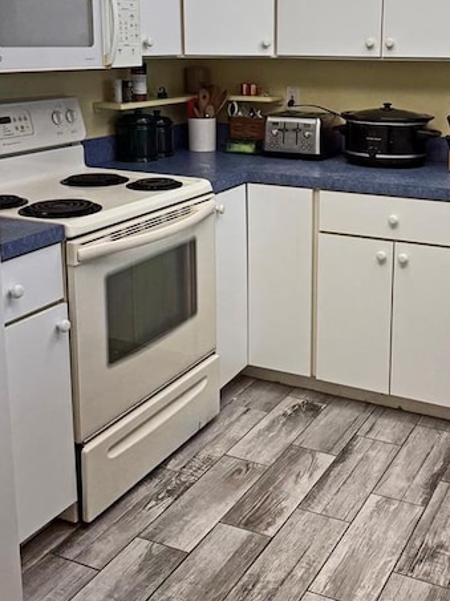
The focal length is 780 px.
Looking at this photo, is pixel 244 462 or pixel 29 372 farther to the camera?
pixel 244 462

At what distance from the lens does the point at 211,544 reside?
2382 mm

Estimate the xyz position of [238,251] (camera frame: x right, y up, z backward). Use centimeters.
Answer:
(5, 19, -308)

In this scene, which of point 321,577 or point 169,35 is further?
point 169,35

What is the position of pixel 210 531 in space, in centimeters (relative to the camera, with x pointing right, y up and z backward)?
(-4, -67, -244)

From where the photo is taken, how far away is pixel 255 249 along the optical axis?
3141 mm

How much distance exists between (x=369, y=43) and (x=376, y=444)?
154cm

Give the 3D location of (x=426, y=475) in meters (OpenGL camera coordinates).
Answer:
(0.68, -0.58, -2.68)

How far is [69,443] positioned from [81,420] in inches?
2.7

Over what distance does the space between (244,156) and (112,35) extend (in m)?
0.91

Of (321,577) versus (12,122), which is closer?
(321,577)

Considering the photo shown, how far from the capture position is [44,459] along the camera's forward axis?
89.2 inches

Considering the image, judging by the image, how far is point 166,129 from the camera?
3243 mm

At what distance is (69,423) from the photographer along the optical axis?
2336mm

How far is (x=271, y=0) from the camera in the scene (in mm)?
3133

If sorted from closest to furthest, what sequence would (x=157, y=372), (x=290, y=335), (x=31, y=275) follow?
1. (x=31, y=275)
2. (x=157, y=372)
3. (x=290, y=335)

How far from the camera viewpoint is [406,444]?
287 cm

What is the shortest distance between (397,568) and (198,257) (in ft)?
3.84

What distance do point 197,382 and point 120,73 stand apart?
4.23ft

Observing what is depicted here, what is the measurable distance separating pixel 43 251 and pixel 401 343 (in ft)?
4.76

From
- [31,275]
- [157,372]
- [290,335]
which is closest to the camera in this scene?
[31,275]

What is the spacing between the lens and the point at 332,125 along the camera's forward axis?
3.31m

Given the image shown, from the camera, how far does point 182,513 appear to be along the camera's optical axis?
8.29ft
